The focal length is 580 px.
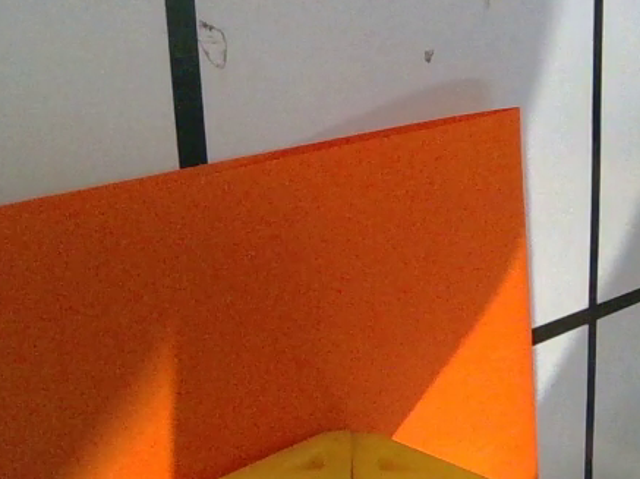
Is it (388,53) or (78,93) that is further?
(388,53)

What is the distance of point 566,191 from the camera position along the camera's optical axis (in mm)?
126

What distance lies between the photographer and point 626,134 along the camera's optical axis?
0.141 meters

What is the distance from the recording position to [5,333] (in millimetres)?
62

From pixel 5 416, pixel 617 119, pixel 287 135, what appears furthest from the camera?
pixel 617 119

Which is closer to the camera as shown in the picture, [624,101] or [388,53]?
[388,53]

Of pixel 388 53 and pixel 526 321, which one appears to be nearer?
pixel 388 53

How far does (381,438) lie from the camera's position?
87mm

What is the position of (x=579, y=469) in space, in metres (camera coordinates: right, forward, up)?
(0.065, 0.141, -0.058)

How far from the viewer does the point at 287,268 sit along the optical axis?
8.1 centimetres

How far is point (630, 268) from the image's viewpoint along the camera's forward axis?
148 millimetres

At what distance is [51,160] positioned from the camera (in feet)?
0.214

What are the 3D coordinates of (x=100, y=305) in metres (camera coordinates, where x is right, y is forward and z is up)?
(-0.025, 0.067, -0.008)

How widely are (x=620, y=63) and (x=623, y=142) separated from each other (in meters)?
0.019

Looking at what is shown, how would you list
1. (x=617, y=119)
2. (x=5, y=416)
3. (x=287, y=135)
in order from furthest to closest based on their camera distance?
(x=617, y=119) > (x=287, y=135) > (x=5, y=416)

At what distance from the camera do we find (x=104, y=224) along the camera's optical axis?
0.067 m

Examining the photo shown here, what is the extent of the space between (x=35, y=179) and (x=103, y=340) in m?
0.020

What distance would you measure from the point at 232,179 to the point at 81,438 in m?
0.036

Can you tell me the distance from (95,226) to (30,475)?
1.13 inches

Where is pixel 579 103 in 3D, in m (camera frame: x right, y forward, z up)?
(0.058, 0.127, 0.030)

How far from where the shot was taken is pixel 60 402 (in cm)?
6.6

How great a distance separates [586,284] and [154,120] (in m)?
0.108
